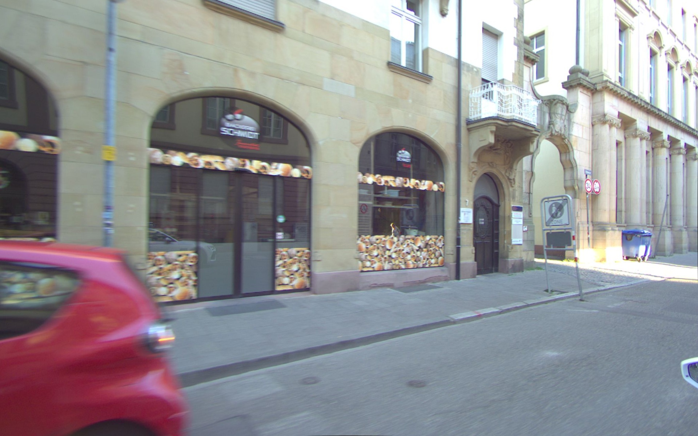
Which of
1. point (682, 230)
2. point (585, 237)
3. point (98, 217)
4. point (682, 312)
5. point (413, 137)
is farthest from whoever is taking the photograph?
point (682, 230)

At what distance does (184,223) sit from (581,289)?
51.4ft

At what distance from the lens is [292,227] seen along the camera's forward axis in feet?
64.6

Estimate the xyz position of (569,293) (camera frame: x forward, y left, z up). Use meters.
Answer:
(8.42, -5.12, -1.64)

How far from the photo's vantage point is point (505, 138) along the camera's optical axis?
11150 millimetres

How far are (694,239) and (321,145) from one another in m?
27.1

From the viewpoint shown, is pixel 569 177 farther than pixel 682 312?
Yes

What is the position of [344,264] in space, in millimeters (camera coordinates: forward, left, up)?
(7719, 152, -903)

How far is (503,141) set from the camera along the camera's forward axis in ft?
36.3

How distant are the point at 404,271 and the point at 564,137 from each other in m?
10.0

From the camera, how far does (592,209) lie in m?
15.2

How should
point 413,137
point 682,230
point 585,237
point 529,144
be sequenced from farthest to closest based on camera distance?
point 682,230, point 585,237, point 529,144, point 413,137

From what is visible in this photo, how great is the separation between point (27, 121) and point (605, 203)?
20.1 m

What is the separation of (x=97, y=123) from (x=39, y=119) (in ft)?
16.5

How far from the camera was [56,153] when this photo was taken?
499cm

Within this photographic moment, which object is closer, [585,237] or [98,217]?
[98,217]

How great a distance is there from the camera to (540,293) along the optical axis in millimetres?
8138

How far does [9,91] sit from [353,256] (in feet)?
23.9

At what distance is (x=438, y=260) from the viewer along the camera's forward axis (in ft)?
32.0

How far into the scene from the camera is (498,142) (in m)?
11.0

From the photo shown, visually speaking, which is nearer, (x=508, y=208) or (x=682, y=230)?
(x=508, y=208)

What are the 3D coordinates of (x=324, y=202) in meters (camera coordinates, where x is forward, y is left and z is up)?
(7.41, 0.57, 0.35)

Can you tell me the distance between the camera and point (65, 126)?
5.05 meters
